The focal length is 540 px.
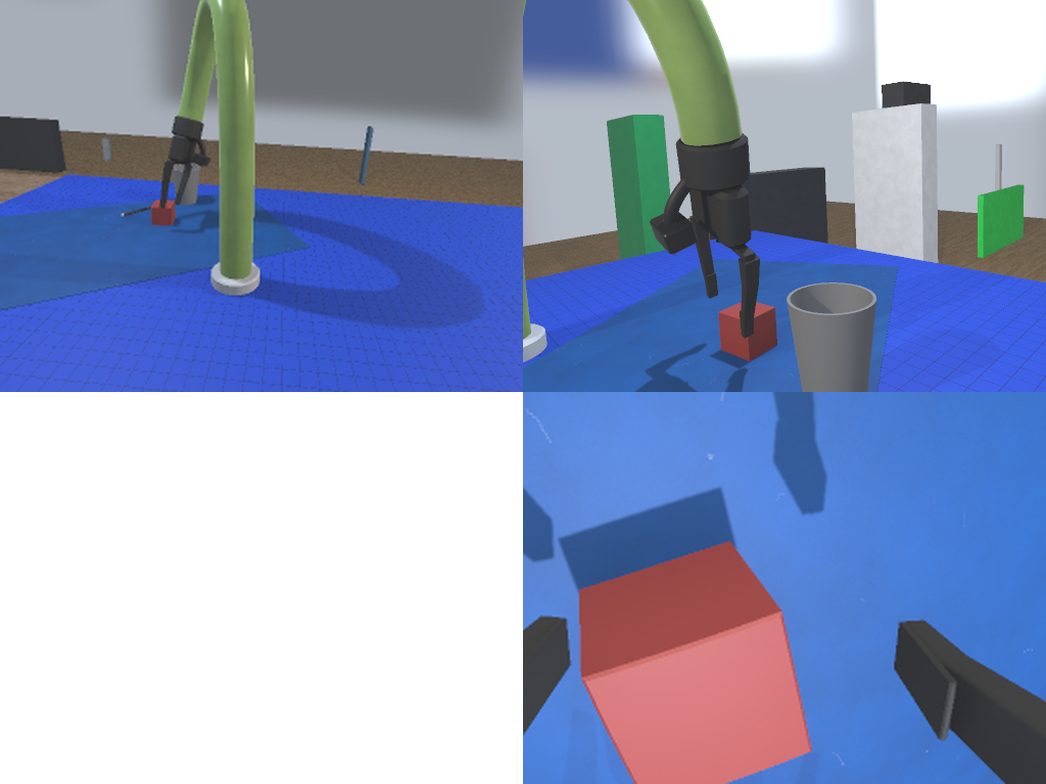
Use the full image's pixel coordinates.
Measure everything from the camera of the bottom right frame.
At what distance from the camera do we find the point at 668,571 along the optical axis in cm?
15.4

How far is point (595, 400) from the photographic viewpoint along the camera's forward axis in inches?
5.23

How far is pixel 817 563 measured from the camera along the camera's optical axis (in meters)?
0.180

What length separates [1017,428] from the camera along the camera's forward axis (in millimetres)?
188

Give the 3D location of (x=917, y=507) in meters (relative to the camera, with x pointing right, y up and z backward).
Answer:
(0.048, 0.028, -0.185)

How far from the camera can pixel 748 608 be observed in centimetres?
12.8

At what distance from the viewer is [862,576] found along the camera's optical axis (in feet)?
0.620

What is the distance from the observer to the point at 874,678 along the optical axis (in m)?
0.213

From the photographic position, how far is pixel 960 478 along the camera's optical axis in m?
0.187

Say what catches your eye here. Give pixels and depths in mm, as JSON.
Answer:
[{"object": "cube", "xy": [690, 674], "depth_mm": 123}]
